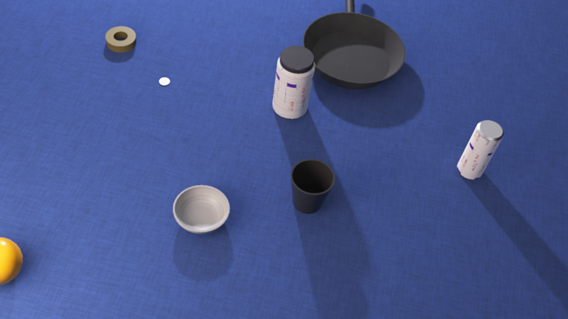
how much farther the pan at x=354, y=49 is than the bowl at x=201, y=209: 1.1 feet
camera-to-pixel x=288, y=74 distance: 4.3 feet
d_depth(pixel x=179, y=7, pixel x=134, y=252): 1.4 feet
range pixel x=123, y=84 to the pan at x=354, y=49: 1.8 feet
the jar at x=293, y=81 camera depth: 4.4 feet
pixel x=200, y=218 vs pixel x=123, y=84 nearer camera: Pixel x=200, y=218
